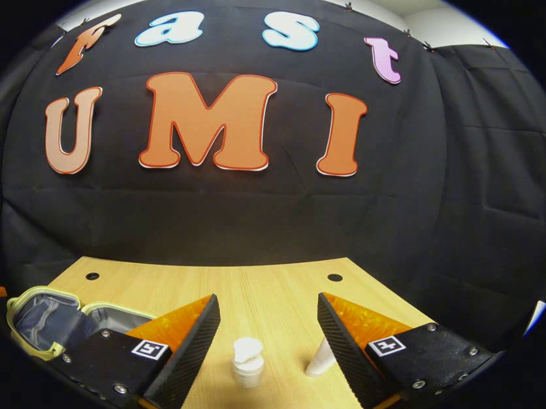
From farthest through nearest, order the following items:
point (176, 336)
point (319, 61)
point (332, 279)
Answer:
1. point (332, 279)
2. point (319, 61)
3. point (176, 336)

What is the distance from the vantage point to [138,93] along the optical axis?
1.333 ft

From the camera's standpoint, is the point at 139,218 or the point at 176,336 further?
the point at 139,218

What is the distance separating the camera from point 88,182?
0.449m

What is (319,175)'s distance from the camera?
0.642 meters

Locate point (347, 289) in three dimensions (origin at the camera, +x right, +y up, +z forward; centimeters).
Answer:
(24.3, -30.6, 59.4)

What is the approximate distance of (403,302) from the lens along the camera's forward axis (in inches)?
19.50

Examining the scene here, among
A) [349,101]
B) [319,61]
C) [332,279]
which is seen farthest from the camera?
[332,279]

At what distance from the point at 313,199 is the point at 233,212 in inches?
10.06

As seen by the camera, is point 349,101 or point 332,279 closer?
point 349,101

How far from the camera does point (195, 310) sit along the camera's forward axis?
0.116 m

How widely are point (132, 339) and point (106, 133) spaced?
613mm

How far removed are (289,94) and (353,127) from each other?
24.6 cm

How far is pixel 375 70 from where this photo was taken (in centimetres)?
56.0

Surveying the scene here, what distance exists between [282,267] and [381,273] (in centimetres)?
53.9

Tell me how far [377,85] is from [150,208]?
90.8 centimetres

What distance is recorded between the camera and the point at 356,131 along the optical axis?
62.4 cm

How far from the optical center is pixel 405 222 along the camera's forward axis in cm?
82.5

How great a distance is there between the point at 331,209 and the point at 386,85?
60.0 centimetres

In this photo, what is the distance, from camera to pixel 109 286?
45.4cm

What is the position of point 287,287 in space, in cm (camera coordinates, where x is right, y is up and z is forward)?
(4.8, -29.0, 59.8)

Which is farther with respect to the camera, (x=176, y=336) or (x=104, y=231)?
(x=104, y=231)

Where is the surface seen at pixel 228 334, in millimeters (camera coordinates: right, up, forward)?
(-96, -337, 384)
